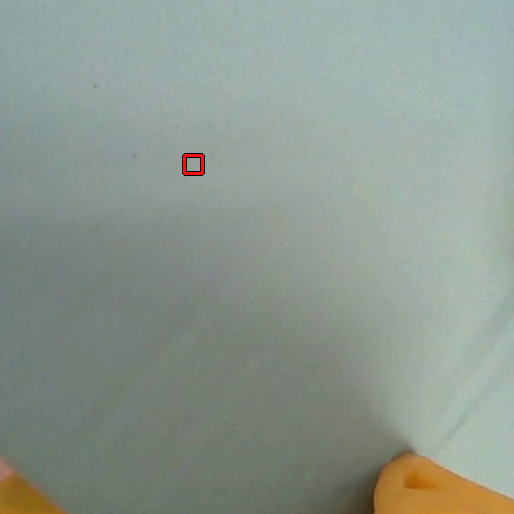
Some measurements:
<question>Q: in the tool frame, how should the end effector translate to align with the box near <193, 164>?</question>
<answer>left by 0.8 centimetres / up by 5.3 centimetres</answer>
